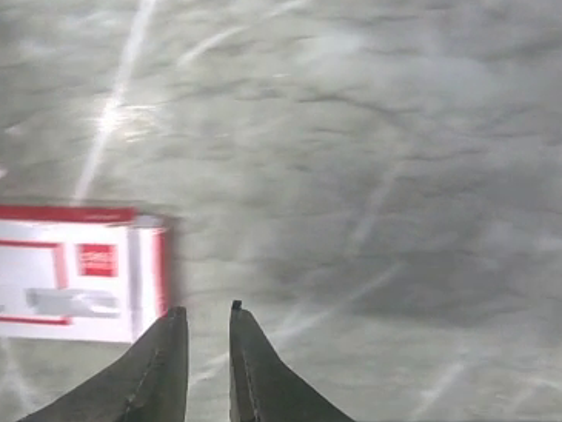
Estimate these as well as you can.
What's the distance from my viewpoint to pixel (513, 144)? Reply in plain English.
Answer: Its depth is about 16.3 centimetres.
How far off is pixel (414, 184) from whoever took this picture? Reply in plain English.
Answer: Around 16.7 centimetres.
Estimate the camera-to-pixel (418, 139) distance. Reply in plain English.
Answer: Around 16.3 centimetres.
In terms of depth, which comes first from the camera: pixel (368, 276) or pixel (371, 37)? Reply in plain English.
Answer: Pixel (371, 37) sits closer.
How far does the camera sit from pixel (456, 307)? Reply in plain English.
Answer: Somewhere near 18.2 centimetres.
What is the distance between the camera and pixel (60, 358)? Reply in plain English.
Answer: Maybe 19.2 centimetres.
